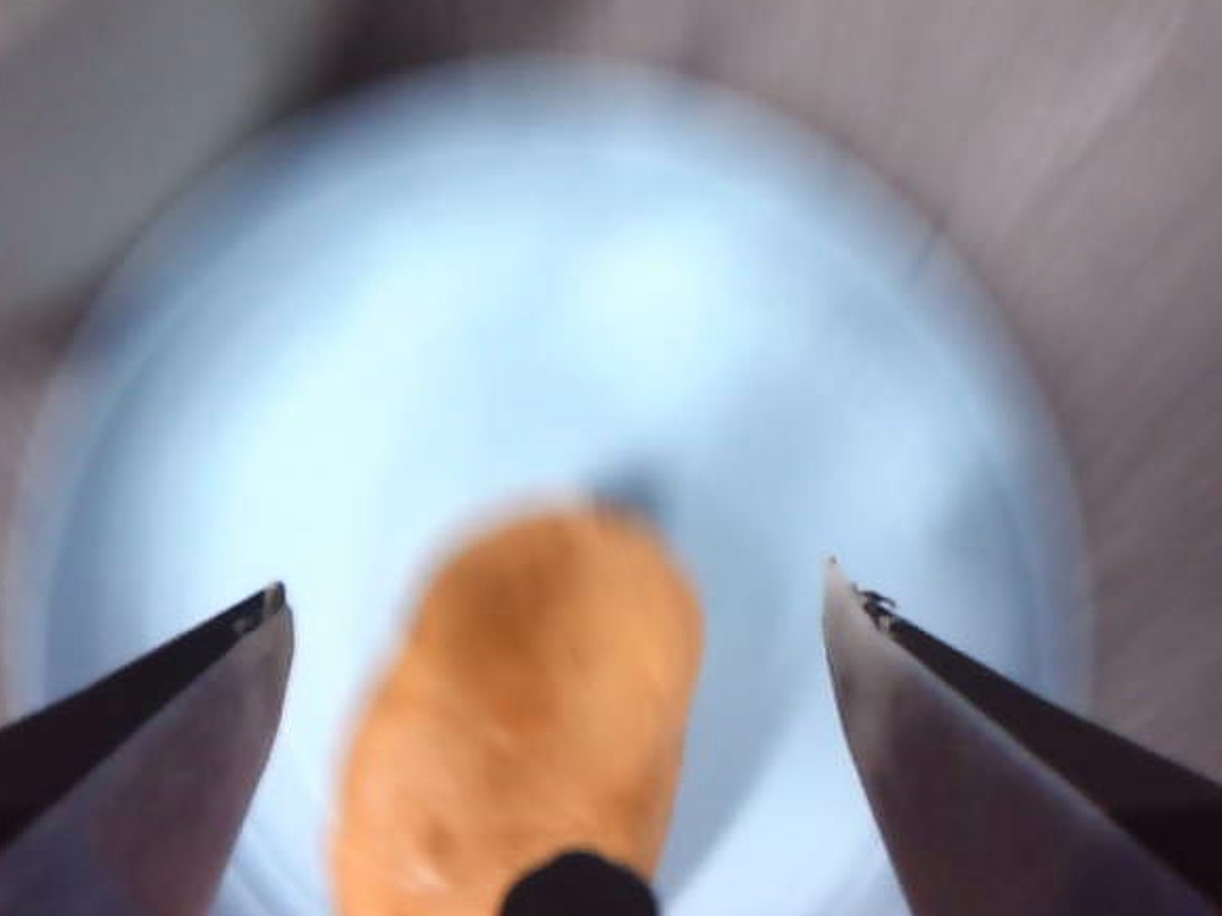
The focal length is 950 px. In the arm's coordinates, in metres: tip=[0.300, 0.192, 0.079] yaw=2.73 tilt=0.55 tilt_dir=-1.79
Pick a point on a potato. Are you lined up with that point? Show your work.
Potato: at (526, 724)
Where the gripper would land: (575, 607)
Error right in the image ≈ -0.008 m
Error up in the image ≈ -0.019 m
Image right, in the arm's axes = (cos(yaw), sin(yaw)) = (cos(2.73), sin(2.73)) = (-0.916, 0.400)
Image up, in the arm's axes = (-sin(yaw), cos(yaw)) = (-0.400, -0.916)
Move = error right · image right + error up · image up = -0.008 · (-0.916, 0.400) + (-0.019) · (-0.400, -0.916) = (0.015, 0.014) m
Target = tip + move = (0.300, 0.192) + (0.015, 0.014) = (0.315, 0.206) m
Length of the move = √(0.015² + 0.014²) = 0.021 m
Lined up (within 0.02 m)? 0.021 ≥ 0.02, so no
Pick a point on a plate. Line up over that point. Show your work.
Plate: at (566, 323)
Where the gripper would land: (575, 607)
Error right in the image ≈ -0.007 m
Error up in the image ≈ 0.060 m
Image right, in the arm's axes = (cos(yaw), sin(yaw)) = (cos(2.73), sin(2.73)) = (-0.916, 0.400)
Image up, in the arm's axes = (-sin(yaw), cos(yaw)) = (-0.400, -0.916)
Move = error right · image right + error up · image up = -0.007 · (-0.916, 0.400) + 0.060 · (-0.400, -0.916) = (-0.018, -0.058) m
Target = tip + move = (0.300, 0.192) + (-0.018, -0.058) = (0.282, 0.134) m
Length of the move = √((-0.018)² + (-0.058)²) = 0.061 m
Lined up already (within 0.02 m)? 0.061 ≥ 0.02, so no
